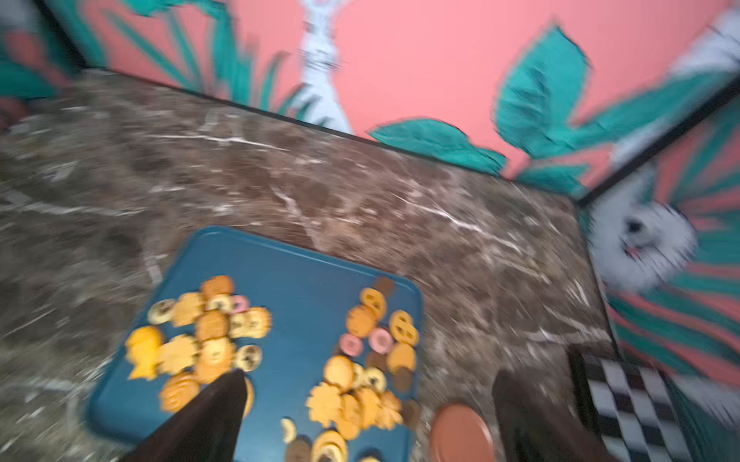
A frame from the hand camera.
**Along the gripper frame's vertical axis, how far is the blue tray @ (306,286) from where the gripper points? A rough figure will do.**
down by 15 cm

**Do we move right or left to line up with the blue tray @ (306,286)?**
left

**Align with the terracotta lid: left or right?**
right

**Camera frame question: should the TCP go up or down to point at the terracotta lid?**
down

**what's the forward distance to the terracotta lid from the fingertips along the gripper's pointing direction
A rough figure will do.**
13 cm

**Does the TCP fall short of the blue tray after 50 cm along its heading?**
nope

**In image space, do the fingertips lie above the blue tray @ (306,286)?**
nope

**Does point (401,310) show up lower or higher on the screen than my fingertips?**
higher

